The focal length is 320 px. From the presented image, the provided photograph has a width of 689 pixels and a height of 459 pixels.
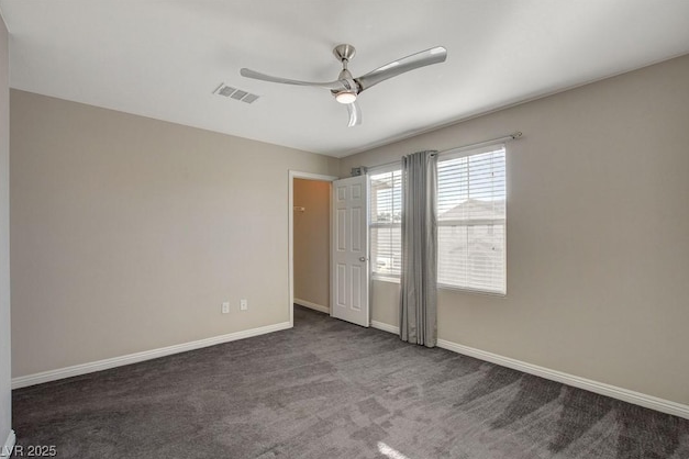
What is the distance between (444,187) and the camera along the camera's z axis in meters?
3.59

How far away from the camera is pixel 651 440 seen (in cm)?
194

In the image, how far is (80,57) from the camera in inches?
87.5

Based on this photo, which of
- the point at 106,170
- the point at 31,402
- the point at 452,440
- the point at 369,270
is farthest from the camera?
the point at 369,270

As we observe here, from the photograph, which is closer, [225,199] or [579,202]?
[579,202]

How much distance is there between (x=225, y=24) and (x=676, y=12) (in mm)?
2571

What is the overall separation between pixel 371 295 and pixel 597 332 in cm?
249

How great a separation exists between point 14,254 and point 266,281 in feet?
7.74

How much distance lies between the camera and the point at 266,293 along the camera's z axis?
4190 millimetres

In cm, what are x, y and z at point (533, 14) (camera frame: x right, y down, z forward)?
(107, -121, 179)

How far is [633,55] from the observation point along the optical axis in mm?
2195

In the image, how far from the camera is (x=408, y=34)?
1967 mm

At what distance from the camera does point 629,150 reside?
2.40 m

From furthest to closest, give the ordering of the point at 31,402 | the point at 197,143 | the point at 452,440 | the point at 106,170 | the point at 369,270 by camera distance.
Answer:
the point at 369,270 > the point at 197,143 > the point at 106,170 > the point at 31,402 > the point at 452,440

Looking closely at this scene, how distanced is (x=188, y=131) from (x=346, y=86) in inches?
90.7

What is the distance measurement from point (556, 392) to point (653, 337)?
79 centimetres

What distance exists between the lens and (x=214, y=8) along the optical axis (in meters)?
1.75

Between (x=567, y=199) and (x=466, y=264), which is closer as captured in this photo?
(x=567, y=199)

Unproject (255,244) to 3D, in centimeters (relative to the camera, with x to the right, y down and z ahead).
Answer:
(-115, 19, 411)

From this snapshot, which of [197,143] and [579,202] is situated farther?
[197,143]

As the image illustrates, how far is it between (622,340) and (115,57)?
425cm

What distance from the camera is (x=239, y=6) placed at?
173cm

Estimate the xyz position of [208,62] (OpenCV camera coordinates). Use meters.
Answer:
(-0.97, -1.20, 2.27)
